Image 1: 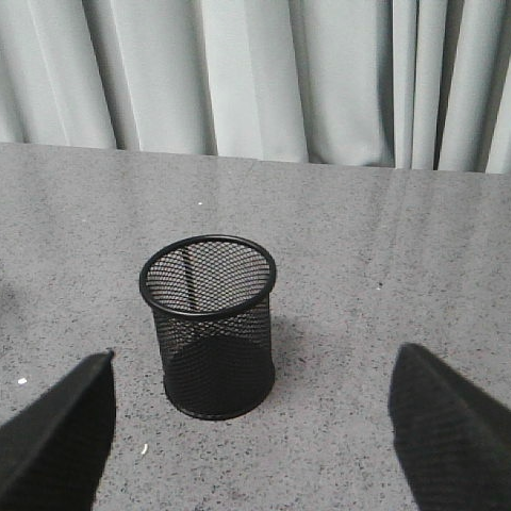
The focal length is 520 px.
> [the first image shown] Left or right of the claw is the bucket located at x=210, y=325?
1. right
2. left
2
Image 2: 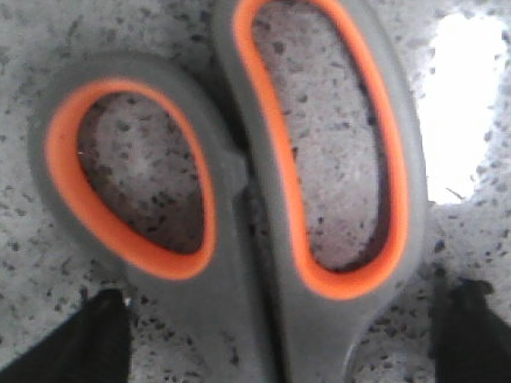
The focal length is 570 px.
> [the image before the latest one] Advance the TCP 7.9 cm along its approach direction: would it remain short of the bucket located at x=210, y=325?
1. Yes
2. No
1
